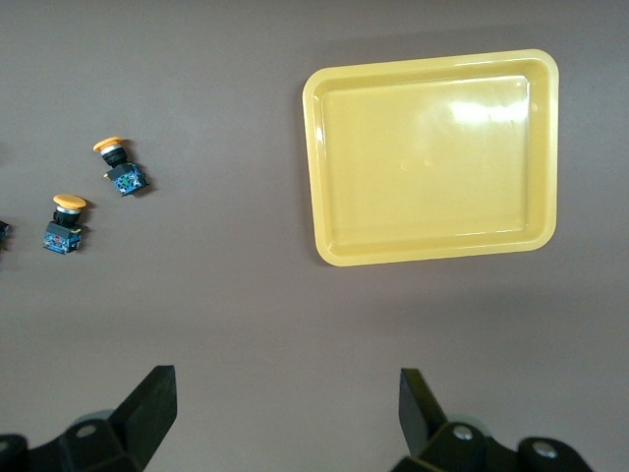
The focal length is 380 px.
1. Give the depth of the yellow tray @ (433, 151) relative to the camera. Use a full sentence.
Measured from the camera, the yellow tray @ (433, 151) is 21.0 in away.
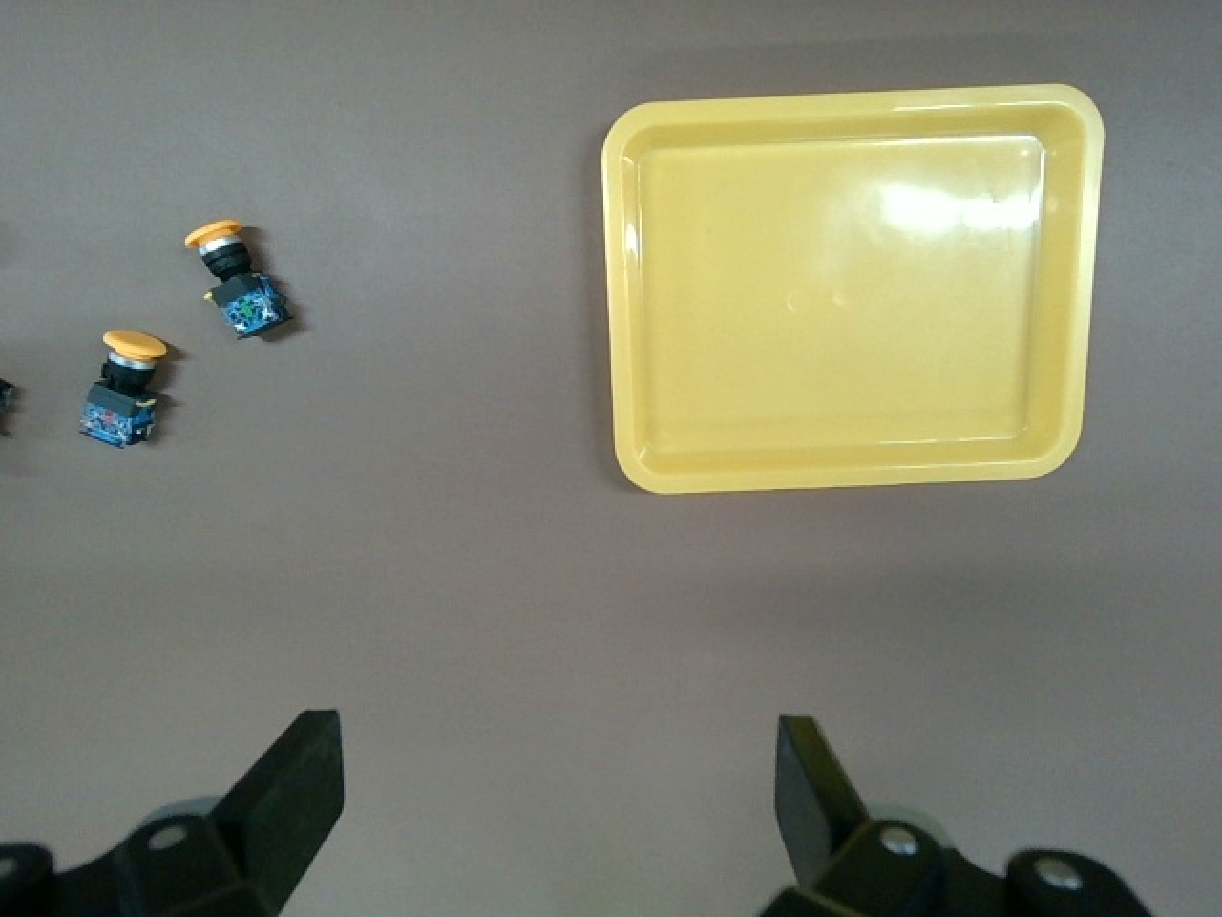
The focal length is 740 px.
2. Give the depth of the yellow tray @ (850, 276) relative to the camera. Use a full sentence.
Measured from the camera, the yellow tray @ (850, 276) is 20.9 in away.
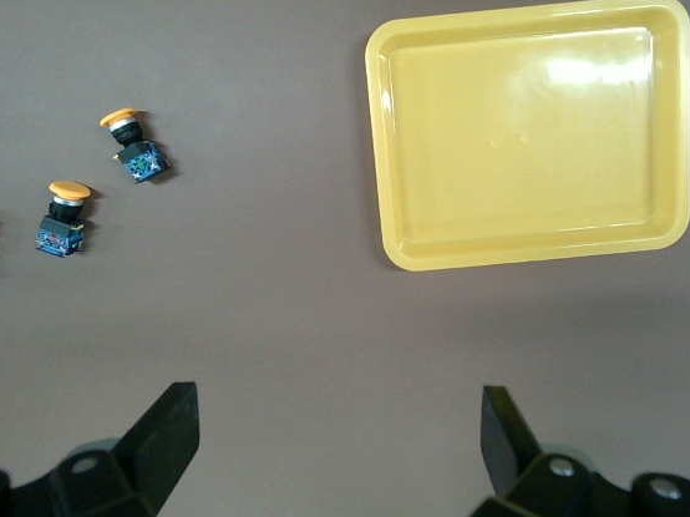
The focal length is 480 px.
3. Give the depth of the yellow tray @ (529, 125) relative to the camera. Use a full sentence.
Measured from the camera, the yellow tray @ (529, 125) is 20.9 in away.
